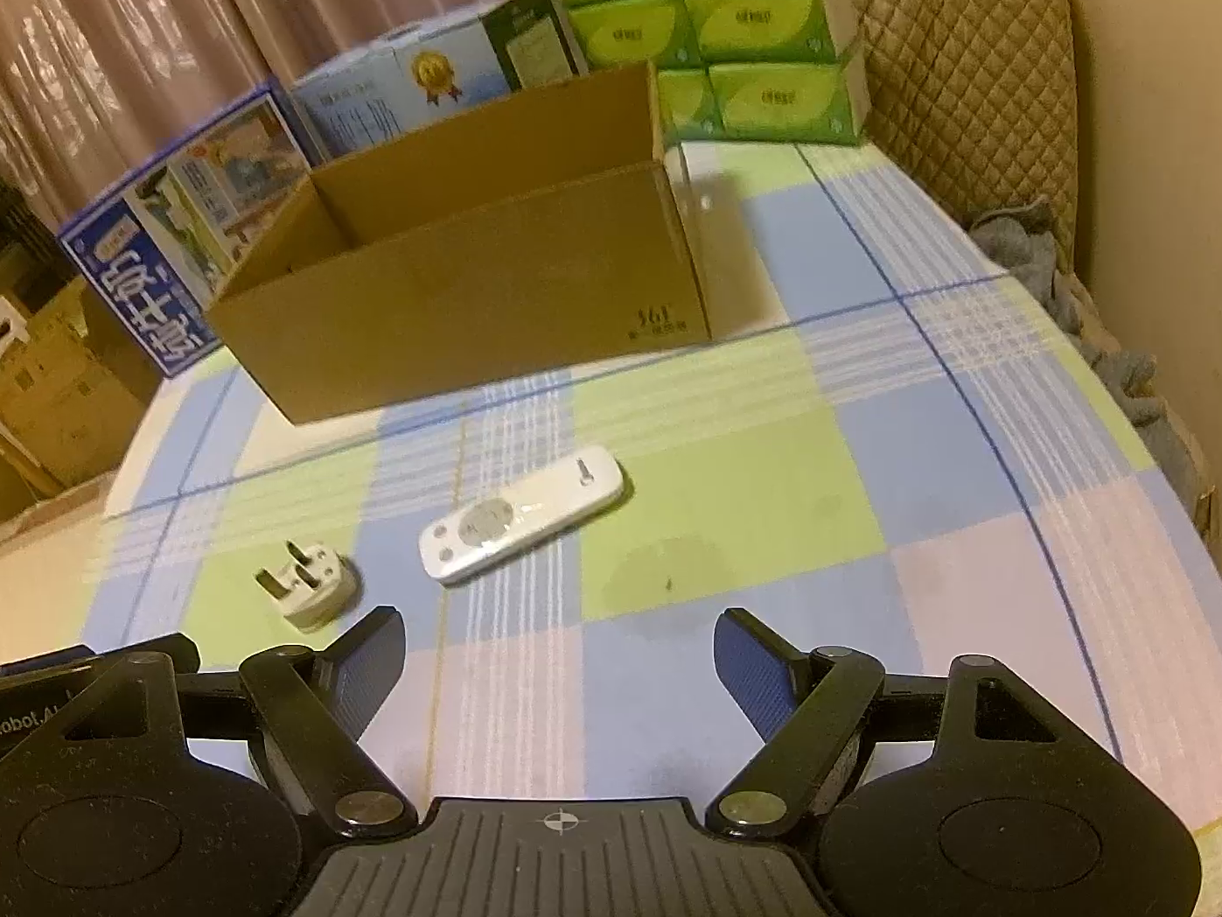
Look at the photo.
A snug case is made for the cardboard box seen at <510, 238> and another for the white Midea remote control. Which case should the gripper reach for to store the cardboard box seen at <510, 238>, the bigger box or the smaller box?
Answer:
The bigger box
With a gradient filter shading the lower part of the frame, which of the white Midea remote control or the green tissue pack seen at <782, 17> receives heavier shading?
Answer:
The white Midea remote control
Scanning the photo from the right edge inward, does the white Midea remote control show up earlier than the green tissue pack?
Answer:
No
If you average the pixel positions of the white Midea remote control and the green tissue pack, is the result to the left or right of the green tissue pack?
Answer:
Left
If the items were listed from top to bottom as they appear in the image, would the green tissue pack come after the white Midea remote control?
Answer:
No
Centered and lined up on top of the cardboard box seen at <510, 238>, would the white Midea remote control extend past both ends of it?
Answer:
No
